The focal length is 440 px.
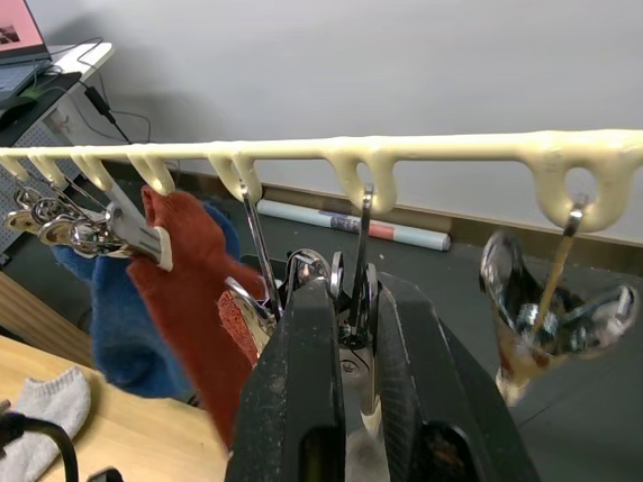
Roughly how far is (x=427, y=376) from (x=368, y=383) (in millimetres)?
40

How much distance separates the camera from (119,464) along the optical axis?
0.368 meters

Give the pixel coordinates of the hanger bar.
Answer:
[458,148]

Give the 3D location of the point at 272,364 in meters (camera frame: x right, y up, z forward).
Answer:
(-0.008, -0.020, 0.070)

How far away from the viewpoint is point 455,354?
0.071 m

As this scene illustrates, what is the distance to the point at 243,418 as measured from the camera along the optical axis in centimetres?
6.2

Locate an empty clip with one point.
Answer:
(548,314)

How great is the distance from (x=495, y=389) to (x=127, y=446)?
0.397 m

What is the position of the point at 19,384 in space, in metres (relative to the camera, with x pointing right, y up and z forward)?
(-0.307, -0.147, 0.439)

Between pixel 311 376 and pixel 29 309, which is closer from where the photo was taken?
pixel 311 376

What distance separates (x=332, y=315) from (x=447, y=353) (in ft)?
0.069

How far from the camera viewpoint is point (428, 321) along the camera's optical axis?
7.8cm

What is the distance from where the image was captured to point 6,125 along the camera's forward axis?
37.37 inches

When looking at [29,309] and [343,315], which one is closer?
[343,315]

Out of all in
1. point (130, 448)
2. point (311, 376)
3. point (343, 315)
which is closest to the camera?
point (311, 376)

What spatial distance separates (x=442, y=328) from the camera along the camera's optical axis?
0.251ft

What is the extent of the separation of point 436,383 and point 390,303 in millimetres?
21

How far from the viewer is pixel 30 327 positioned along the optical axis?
22.43 inches

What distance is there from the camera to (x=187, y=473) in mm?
357
